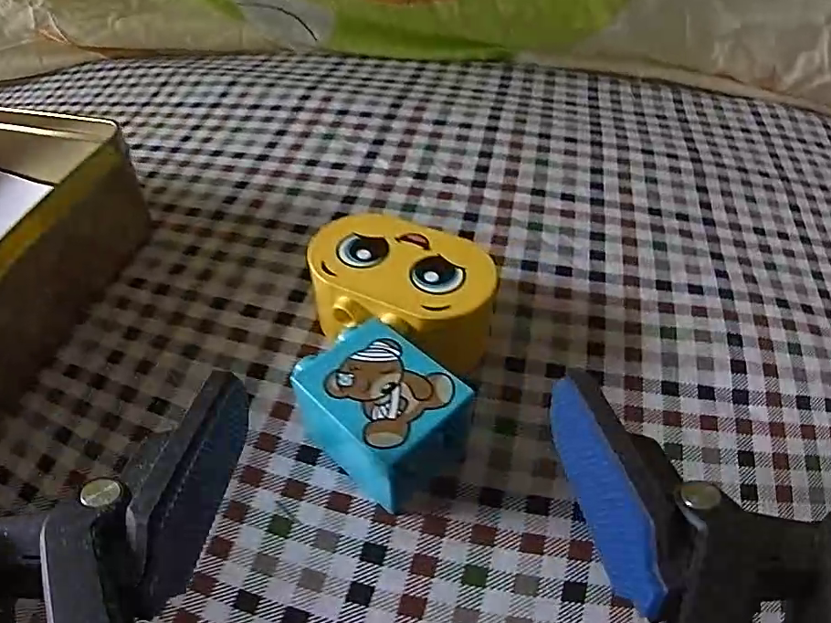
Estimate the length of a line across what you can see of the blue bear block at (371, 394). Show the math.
True size ≈ 4.6 cm
Edges: (327, 350), (446, 469)
Size in pixels = sqrt((446 - 327)^2 + (469 - 350)^2) = 168 px
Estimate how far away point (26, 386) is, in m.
0.170
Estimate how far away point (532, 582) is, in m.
0.124
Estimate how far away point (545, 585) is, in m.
0.123
